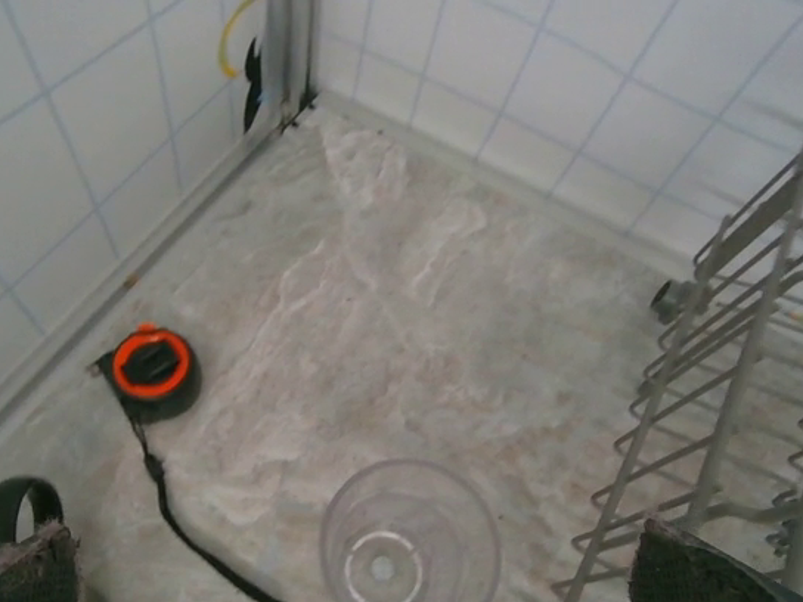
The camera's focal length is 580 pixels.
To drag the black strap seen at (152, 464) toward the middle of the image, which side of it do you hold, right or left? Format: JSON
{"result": "right"}
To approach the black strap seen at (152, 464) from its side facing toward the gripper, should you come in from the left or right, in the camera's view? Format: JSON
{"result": "right"}
